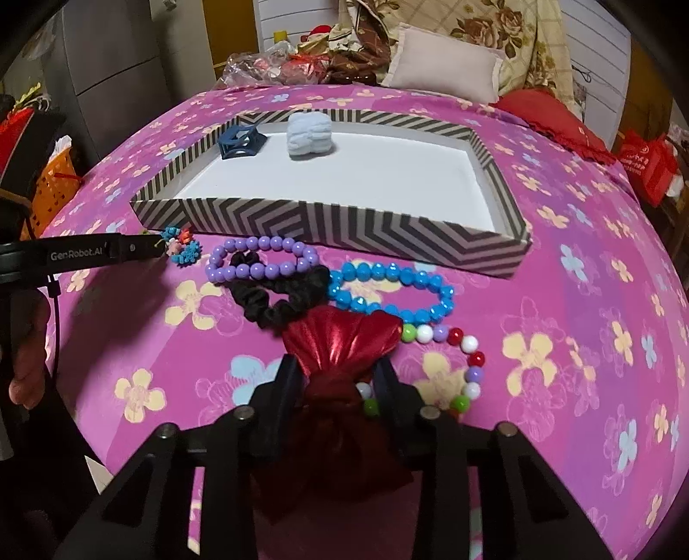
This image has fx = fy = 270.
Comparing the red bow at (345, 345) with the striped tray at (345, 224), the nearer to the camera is the red bow.
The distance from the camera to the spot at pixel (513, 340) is 13.0 cm.
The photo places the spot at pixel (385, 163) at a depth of 24.8 cm.
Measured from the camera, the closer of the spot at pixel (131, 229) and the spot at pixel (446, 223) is the spot at pixel (446, 223).
